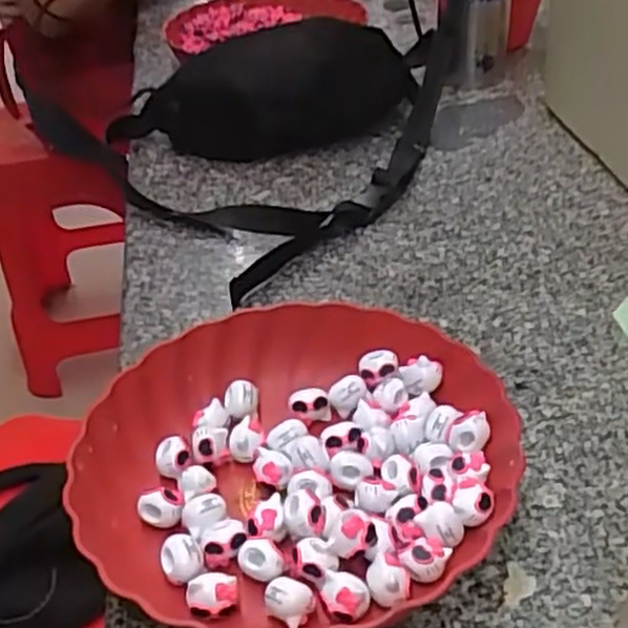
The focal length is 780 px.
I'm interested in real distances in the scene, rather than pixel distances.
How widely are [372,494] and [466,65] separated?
628mm

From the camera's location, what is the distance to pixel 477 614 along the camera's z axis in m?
0.383

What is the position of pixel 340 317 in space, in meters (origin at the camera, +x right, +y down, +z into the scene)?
(0.018, 0.004, 0.525)

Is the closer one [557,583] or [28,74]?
[557,583]

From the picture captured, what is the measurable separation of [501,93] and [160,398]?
0.590m

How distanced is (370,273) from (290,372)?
15.4 cm

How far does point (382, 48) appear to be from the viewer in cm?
86.7

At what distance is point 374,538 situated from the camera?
0.400 m

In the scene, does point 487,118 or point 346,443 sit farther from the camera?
point 487,118

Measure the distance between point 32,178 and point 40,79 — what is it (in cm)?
25.6

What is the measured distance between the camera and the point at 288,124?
0.838 m

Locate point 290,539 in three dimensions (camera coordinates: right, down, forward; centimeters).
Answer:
(-1.3, 12.3, 41.7)

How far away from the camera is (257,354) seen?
0.526 metres

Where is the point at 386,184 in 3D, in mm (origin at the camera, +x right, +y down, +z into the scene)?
(67, -115, 724)

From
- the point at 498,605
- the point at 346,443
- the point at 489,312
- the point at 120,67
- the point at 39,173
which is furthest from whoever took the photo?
the point at 39,173

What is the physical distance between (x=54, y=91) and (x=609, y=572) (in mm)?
1306

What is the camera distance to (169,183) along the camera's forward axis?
815 mm

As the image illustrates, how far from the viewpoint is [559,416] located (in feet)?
1.614

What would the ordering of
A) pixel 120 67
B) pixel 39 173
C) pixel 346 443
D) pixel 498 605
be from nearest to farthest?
pixel 498 605 < pixel 346 443 < pixel 120 67 < pixel 39 173

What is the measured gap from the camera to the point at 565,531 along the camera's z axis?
1.382ft

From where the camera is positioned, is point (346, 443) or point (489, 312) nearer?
point (346, 443)

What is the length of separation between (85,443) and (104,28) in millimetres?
972

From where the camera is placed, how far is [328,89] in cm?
83.7
